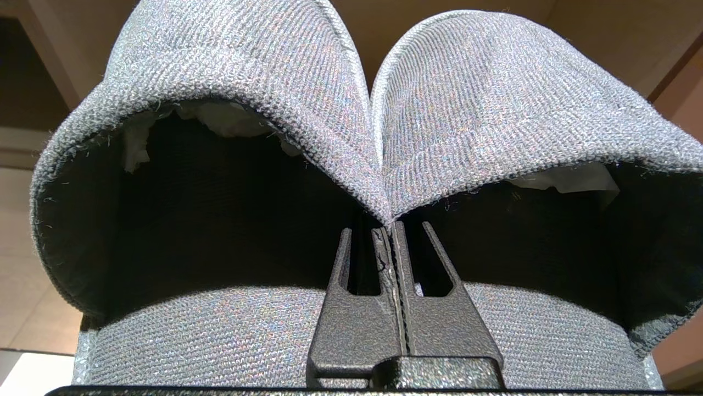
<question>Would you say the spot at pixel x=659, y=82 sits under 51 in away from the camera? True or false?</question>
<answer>true</answer>
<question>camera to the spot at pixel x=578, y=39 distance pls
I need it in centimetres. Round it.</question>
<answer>90 cm</answer>
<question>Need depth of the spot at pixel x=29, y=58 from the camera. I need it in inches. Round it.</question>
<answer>44 in</answer>
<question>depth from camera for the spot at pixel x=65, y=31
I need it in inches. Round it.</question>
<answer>27 in</answer>
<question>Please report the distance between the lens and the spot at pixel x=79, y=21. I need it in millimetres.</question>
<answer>722 mm</answer>
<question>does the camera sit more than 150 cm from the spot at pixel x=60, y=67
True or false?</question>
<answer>false</answer>
